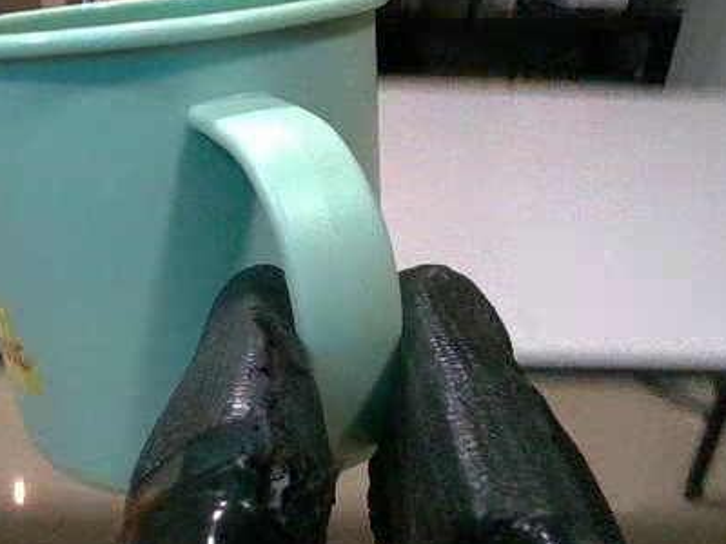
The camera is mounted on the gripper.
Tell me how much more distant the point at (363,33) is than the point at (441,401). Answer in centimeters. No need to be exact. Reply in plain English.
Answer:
The difference in camera distance, the point at (363,33) minus the point at (441,401), is 5 centimetres.
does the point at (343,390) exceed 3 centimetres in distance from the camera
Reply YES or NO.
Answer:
YES
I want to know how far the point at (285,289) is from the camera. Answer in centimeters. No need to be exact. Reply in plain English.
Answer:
The point at (285,289) is at a depth of 8 centimetres.
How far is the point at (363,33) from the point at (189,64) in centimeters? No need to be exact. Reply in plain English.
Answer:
From the point at (363,33) to the point at (189,64) it is 4 centimetres.
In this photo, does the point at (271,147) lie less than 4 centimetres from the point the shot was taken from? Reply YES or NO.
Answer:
NO
